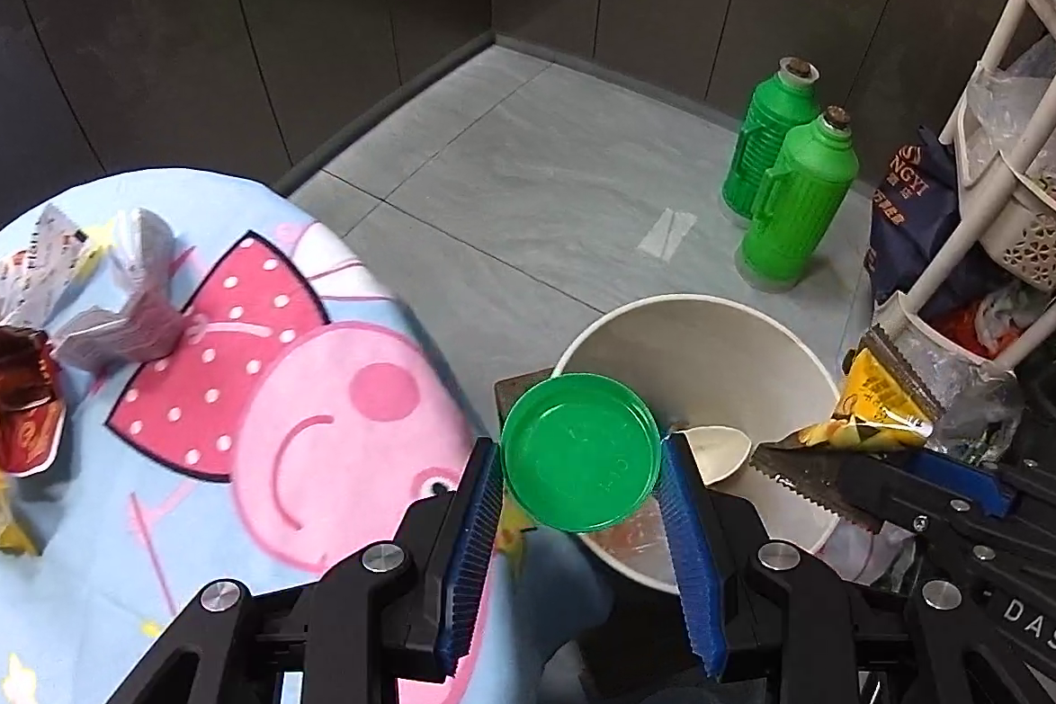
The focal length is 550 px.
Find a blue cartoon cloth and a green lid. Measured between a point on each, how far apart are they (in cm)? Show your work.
Blue cartoon cloth: pixel (254, 455), depth ≈ 19.0 cm
Green lid: pixel (578, 442), depth ≈ 12.5 cm
Gap in the image plane ≈ 13.4 cm
Depth gap = 19.0 - 12.5 = 6.5 cm
Distance = √(gap in the image plane² + depth gap²) = √(13.4² + 6.5²) = 14.9 cm
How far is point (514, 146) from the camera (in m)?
1.15
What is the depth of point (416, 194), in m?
1.05
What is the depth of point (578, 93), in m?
1.28
